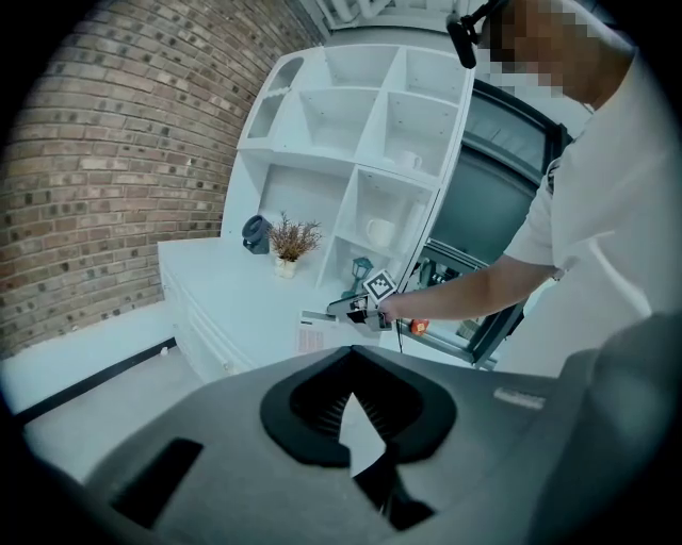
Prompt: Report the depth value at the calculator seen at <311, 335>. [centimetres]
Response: 39.6 centimetres

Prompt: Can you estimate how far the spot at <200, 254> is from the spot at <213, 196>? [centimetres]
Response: 44.8 centimetres

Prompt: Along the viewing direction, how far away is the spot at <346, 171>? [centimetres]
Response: 63.9 centimetres

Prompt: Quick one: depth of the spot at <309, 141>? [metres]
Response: 0.738 metres

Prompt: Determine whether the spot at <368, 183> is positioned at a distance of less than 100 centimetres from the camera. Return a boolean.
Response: True

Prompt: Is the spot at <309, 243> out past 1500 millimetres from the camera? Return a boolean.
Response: False

